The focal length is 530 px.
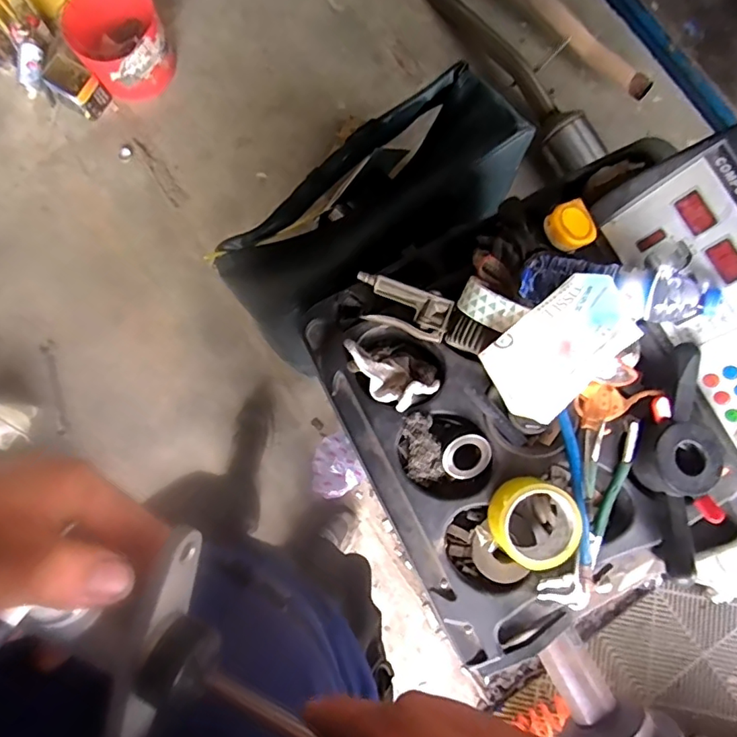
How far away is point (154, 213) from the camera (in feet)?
4.896

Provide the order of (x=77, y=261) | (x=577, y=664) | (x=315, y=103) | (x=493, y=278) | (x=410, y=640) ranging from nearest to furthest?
(x=493, y=278)
(x=577, y=664)
(x=410, y=640)
(x=77, y=261)
(x=315, y=103)

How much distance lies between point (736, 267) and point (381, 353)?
0.415m

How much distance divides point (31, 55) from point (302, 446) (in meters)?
1.342

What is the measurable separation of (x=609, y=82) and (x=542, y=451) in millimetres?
1500

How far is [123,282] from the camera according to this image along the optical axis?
1.385 meters

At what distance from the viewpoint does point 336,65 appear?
162.9cm

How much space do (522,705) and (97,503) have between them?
128.9cm

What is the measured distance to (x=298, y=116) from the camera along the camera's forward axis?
1533mm

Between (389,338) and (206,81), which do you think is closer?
(389,338)

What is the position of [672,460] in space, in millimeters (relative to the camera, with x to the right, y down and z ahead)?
(336, 101, 582)

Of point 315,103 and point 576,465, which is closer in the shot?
point 576,465

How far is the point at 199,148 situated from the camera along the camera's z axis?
5.028ft

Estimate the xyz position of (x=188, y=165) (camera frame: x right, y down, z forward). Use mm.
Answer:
(-522, -591, 1529)

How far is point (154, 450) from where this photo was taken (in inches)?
52.36

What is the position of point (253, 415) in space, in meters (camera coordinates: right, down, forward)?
(-0.301, 0.123, 1.381)

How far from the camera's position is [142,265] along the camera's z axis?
1402mm

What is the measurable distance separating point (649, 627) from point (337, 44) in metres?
1.849

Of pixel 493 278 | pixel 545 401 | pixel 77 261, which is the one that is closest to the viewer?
pixel 545 401

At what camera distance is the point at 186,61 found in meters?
1.559

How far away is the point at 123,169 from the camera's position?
150.0 cm

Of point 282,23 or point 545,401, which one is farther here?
point 282,23

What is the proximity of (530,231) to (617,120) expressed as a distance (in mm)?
1312
